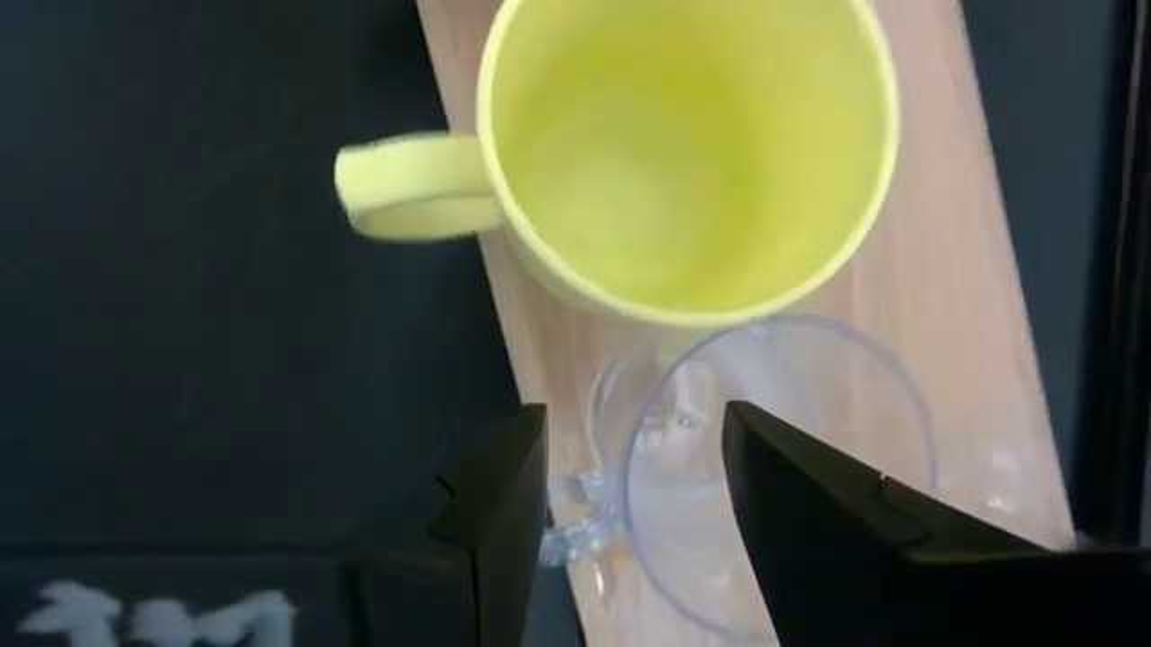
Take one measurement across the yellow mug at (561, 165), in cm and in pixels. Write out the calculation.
Actual size ≈ 11.2 cm
Endpoints: (335, 165), (892, 165)
Size in pixels = 892 - 335 = 557 px
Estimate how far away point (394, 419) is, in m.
0.24
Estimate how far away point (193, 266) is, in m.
0.23
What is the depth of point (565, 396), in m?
0.21
